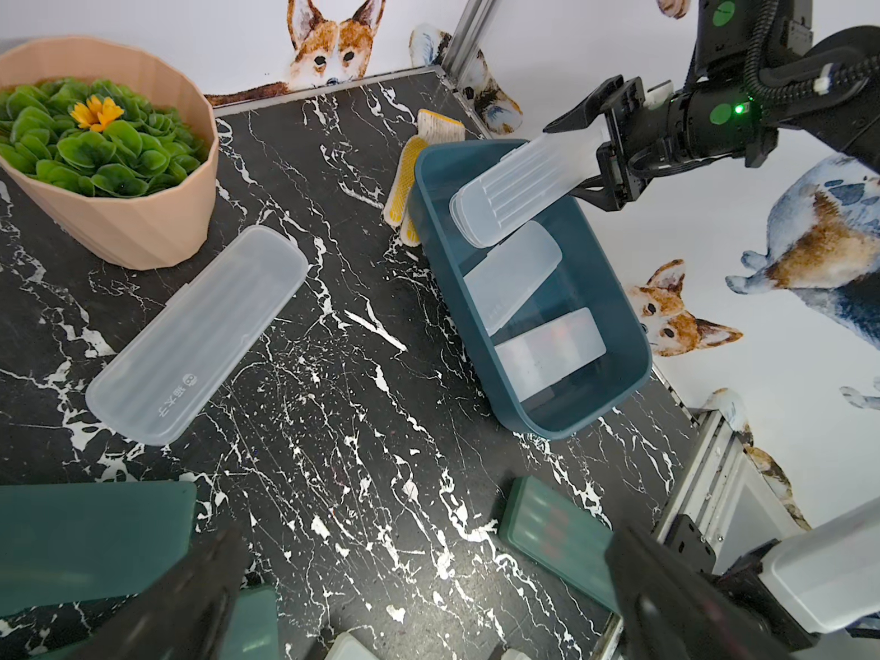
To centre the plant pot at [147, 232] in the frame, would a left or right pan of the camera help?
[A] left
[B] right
[A] left
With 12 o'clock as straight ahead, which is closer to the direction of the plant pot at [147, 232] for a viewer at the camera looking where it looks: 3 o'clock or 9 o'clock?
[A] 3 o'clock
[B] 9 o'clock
[B] 9 o'clock
